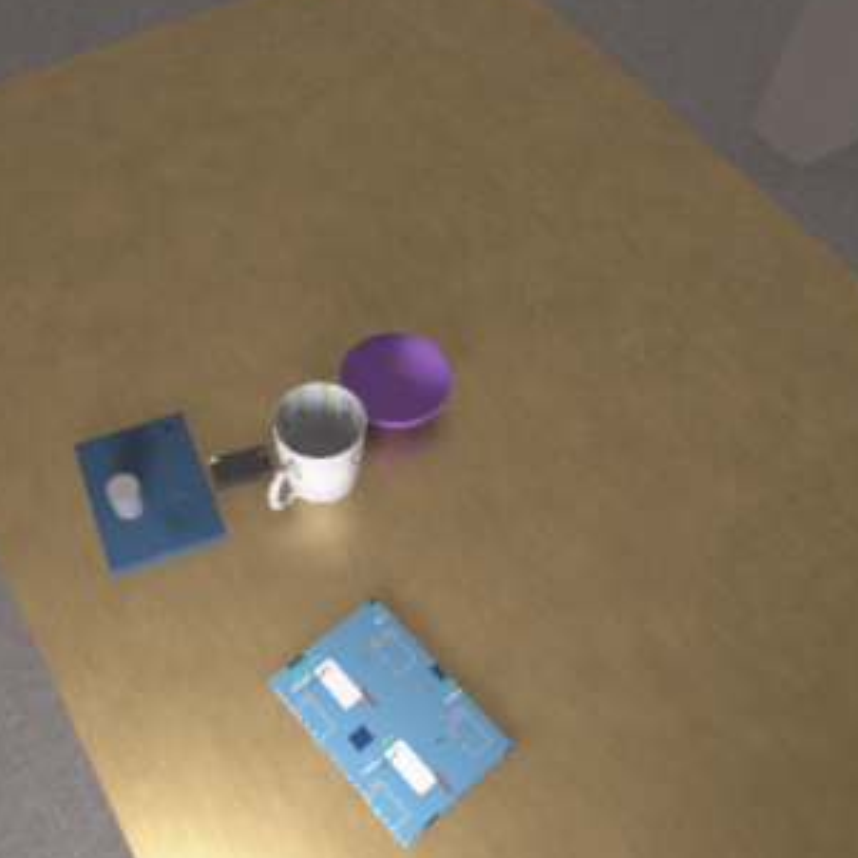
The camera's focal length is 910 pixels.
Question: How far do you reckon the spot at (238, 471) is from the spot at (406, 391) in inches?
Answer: 8.8

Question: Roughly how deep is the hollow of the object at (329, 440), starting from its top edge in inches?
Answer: 3.9

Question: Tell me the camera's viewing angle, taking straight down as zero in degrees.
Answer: 34

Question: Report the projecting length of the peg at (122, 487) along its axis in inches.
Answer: 1.5

